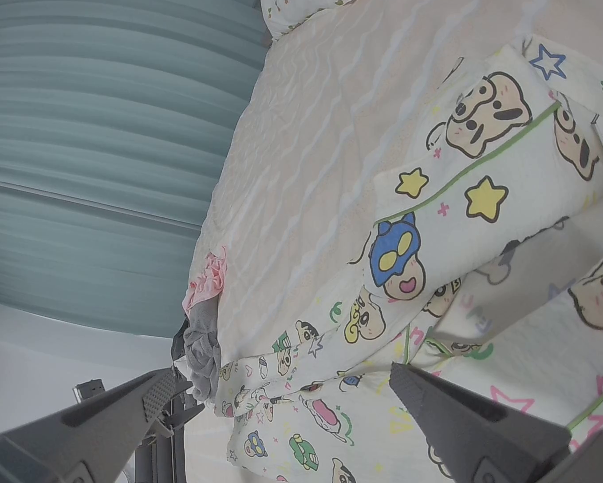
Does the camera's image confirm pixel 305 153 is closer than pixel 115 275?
Yes

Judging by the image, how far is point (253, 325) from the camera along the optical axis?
15.15 inches

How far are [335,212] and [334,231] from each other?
23mm

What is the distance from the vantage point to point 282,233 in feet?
1.208

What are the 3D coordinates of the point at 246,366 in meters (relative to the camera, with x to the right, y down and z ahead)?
(-0.092, 0.213, 0.350)

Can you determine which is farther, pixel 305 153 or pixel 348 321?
pixel 305 153

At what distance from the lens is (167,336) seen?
2246 mm

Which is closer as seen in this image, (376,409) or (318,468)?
(376,409)

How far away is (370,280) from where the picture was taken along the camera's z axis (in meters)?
0.148

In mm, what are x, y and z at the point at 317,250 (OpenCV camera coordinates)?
(20, 11, 275)

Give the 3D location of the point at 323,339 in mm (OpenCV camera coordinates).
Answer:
(22, 92, 205)

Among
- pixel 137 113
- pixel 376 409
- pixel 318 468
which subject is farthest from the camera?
pixel 137 113

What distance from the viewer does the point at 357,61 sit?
277 mm

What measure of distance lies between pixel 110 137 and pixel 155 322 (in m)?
1.876

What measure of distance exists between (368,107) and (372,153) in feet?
0.212

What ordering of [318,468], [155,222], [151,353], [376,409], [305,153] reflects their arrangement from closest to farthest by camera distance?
[376,409], [318,468], [305,153], [155,222], [151,353]

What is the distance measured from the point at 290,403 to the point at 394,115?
315 mm

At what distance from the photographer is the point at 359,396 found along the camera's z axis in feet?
0.479

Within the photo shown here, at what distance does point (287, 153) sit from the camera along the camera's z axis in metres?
0.426

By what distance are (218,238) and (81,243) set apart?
1540mm

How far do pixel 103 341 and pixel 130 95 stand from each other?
2432mm

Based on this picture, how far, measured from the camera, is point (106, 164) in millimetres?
1162

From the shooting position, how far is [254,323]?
15.09 inches
